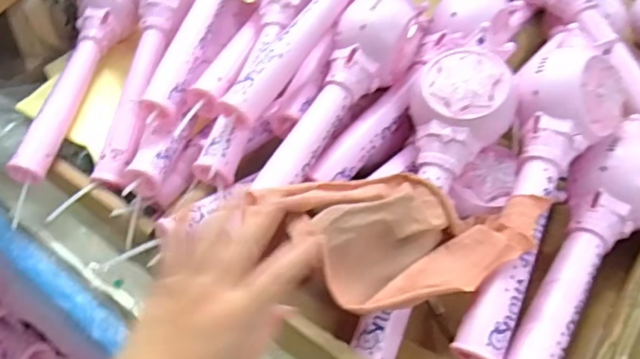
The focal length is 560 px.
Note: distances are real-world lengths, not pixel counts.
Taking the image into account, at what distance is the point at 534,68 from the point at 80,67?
45.0cm

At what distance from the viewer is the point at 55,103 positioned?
1.801 feet

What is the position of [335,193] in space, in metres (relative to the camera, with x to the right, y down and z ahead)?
(0.012, 0.011, 0.458)

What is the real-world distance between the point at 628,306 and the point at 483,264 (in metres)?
0.112

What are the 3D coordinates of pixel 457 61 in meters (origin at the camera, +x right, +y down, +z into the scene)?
(0.118, -0.103, 0.496)

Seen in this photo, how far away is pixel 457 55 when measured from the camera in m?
0.499

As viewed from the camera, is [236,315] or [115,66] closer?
[236,315]

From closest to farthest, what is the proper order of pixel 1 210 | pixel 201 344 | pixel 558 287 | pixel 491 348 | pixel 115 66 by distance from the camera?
pixel 201 344 → pixel 491 348 → pixel 558 287 → pixel 1 210 → pixel 115 66

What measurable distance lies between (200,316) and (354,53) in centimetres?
28.1

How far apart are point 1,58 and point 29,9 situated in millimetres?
76

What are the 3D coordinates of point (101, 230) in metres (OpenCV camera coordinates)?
(-0.220, 0.051, 0.545)

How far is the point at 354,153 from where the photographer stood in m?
0.501

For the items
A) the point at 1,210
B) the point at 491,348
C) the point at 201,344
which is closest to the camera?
the point at 201,344

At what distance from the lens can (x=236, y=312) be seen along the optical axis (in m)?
0.335

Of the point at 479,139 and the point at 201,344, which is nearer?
the point at 201,344

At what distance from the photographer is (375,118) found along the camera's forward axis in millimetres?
519

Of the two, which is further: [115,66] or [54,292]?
[115,66]

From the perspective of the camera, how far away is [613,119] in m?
0.497

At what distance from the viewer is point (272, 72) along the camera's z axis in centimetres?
47.6

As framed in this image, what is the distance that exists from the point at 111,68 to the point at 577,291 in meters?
0.516

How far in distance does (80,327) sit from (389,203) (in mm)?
274

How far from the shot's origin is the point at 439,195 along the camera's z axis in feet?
1.533

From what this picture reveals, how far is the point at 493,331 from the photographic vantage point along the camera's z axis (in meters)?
0.423
